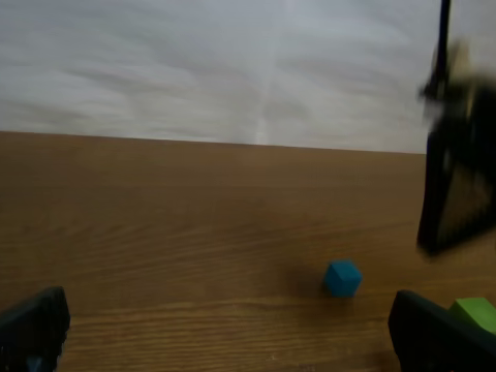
[INFO] width (the blue cube @ x=343, y=278): 4cm
[INFO] the blue cube @ x=343, y=278 depth: 35cm
